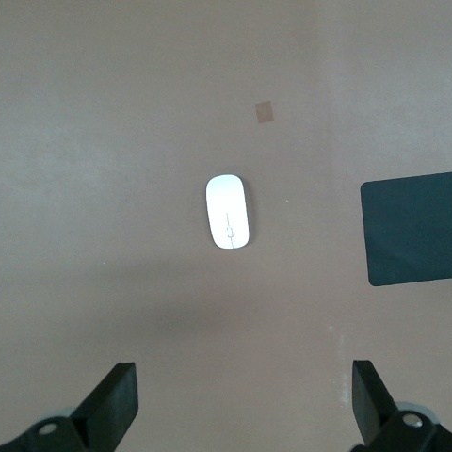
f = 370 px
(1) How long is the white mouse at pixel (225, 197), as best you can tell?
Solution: 11.1 cm
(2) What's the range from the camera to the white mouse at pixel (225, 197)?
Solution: 55.3 cm
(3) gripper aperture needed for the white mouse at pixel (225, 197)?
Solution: 5.9 cm
